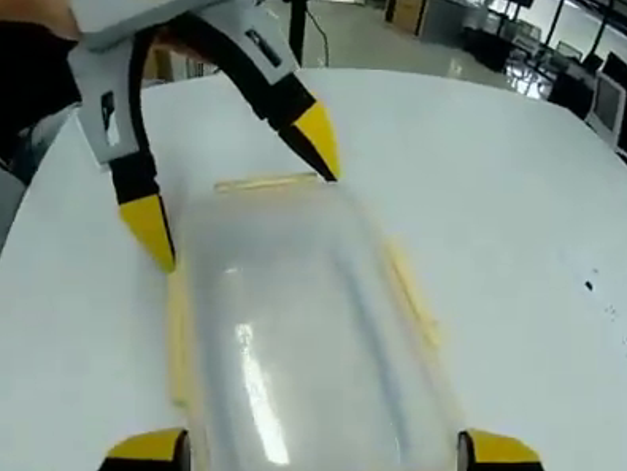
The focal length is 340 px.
Depth reading at the surface at column 383, row 384?
A) 9cm
B) 33cm
C) 17cm
-> C) 17cm
The surface at column 330, row 100: more than 20cm from the lens or not?
A) Yes
B) No
-> A) Yes
Find the distance between the surface at column 464, row 167 and the camera.
A) 69cm
B) 19cm
C) 37cm
-> C) 37cm
The surface at column 503, row 21 — depth?
A) 340cm
B) 214cm
-> A) 340cm
The surface at column 99, row 249: less than 10cm from camera?
A) No
B) Yes
-> A) No
